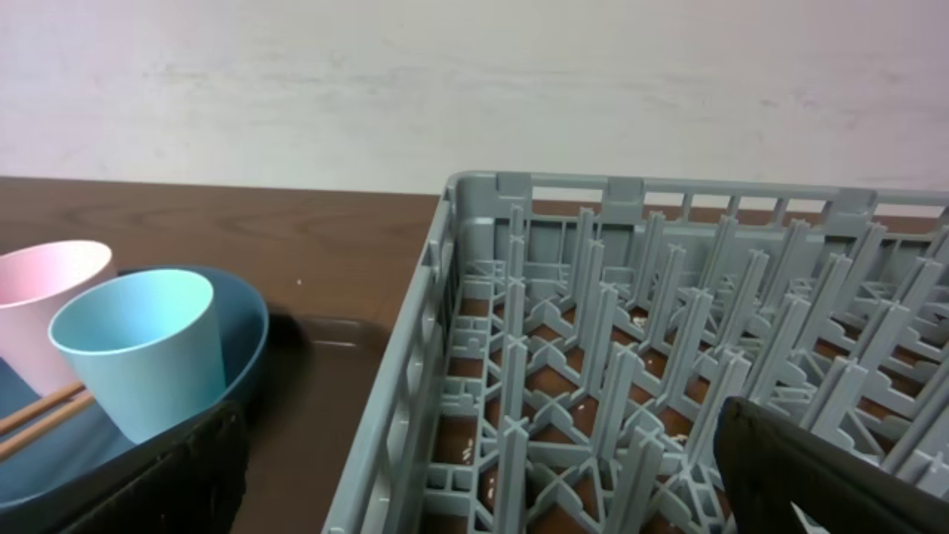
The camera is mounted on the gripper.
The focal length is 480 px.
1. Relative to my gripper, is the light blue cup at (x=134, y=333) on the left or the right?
Left.
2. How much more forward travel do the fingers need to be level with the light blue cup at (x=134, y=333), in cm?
~17 centimeters.
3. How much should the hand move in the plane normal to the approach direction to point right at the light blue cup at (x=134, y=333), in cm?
20 centimeters left, 8 centimeters down.
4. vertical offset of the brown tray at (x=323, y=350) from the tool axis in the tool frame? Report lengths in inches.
5 inches down.
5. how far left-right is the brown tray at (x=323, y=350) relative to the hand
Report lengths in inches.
4 inches left.
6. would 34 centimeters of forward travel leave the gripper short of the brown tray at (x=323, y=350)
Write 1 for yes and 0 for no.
0
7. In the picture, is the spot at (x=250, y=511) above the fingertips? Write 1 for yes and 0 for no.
0.
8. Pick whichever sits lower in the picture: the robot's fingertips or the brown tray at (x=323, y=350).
The robot's fingertips.
